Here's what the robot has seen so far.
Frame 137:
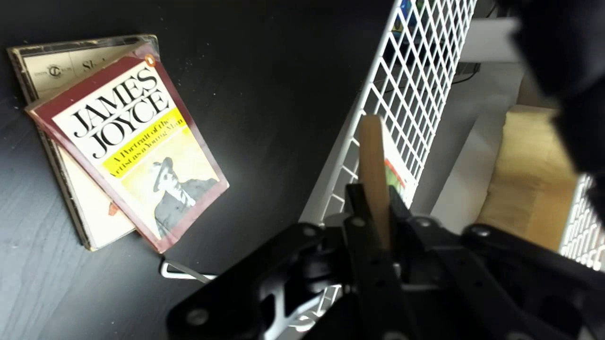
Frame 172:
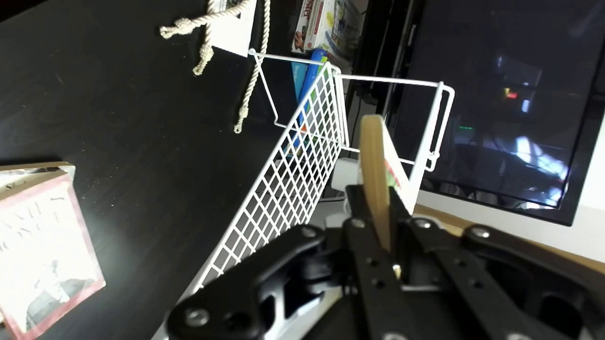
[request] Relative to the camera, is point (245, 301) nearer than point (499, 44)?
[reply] yep
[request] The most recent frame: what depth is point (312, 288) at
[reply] 12.2 centimetres
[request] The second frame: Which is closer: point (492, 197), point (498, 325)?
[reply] point (498, 325)
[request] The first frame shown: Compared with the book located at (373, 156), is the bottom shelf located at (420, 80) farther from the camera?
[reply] yep
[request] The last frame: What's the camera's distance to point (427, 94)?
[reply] 121.1 centimetres
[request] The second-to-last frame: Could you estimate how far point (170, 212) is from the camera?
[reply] 35.8 centimetres
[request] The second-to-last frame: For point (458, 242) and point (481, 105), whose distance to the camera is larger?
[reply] point (481, 105)
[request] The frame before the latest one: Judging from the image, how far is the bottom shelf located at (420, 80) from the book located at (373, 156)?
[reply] 31.4 centimetres
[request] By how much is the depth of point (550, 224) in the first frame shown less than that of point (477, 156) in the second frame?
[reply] 52.7 centimetres
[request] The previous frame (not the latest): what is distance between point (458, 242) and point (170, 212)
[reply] 30.8 centimetres
